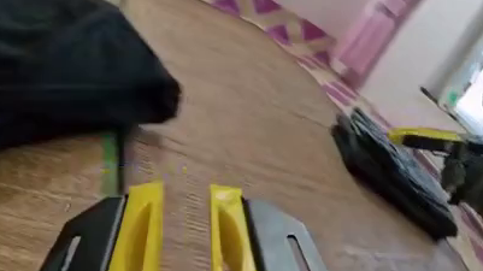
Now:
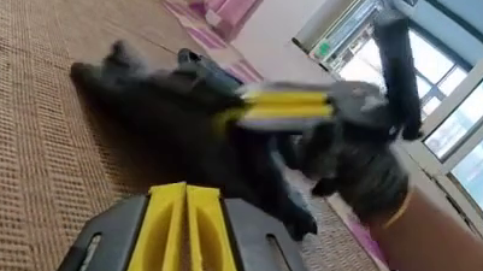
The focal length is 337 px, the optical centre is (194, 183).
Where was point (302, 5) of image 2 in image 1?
[428, 53]
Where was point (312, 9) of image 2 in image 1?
[437, 55]
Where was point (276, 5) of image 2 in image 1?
[401, 53]
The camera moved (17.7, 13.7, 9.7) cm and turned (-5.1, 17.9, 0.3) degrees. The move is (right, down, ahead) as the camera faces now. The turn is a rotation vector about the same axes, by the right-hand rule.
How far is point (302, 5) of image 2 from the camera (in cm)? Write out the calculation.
Match in image 1: (428, 53)
Lens distortion: too large to triangulate
Depth by eye ≈ 184.1 cm
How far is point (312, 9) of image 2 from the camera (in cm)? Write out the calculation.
Match in image 1: (437, 55)
Lens distortion: too large to triangulate
Depth by eye ≈ 180.4 cm
